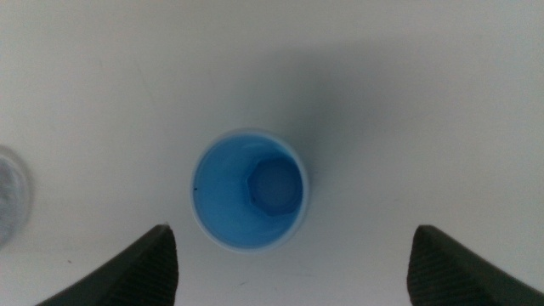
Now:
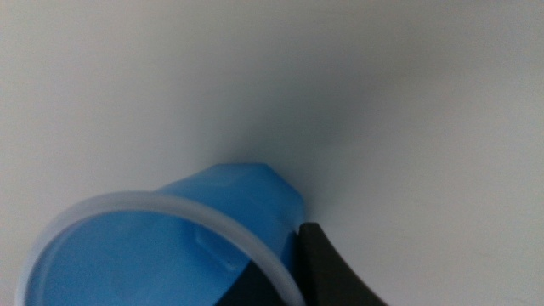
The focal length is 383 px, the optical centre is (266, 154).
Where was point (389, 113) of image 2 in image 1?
[346, 126]
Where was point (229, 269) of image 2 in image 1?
[259, 207]
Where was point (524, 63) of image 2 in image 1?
[407, 104]
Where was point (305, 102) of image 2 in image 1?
[304, 120]
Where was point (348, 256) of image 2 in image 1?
[324, 203]
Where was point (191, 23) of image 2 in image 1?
[250, 80]
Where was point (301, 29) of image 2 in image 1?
[304, 85]
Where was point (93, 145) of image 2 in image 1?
[189, 140]
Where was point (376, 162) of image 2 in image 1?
[339, 151]
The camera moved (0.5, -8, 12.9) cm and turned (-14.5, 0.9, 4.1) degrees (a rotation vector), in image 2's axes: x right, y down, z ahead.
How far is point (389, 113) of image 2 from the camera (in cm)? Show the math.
Match in image 1: (346, 126)
Lens distortion: small
Without the rotation = (346, 126) rotated by (14.5, -0.9, -4.1) degrees = (338, 19)
Disparity in y = 19 - 113 = -94 px
Pixels from centre = 19 - 154 = -135 px
Depth = (focal length * move down - pixels from centre * move ahead) / disparity = (383 * (-8) - (-135) * 12.9) / (-94) = (-3064 - (-1741.5)) / (-94) = -1322.5 / (-94) = 14.1 cm
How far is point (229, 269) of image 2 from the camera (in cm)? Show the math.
Match in image 1: (259, 207)
Lens distortion: small
Without the rotation = (259, 207) rotated by (14.5, -0.9, -4.1) degrees = (253, 110)
Disparity in y = 110 - 269 = -159 px
Pixels from centre = 110 - 154 = -44 px
Depth = (focal length * move down - pixels from centre * move ahead) / disparity = (383 * (-8) - (-44) * 12.9) / (-159) = (-3064 - (-567.6)) / (-159) = -2496.4 / (-159) = 15.7 cm
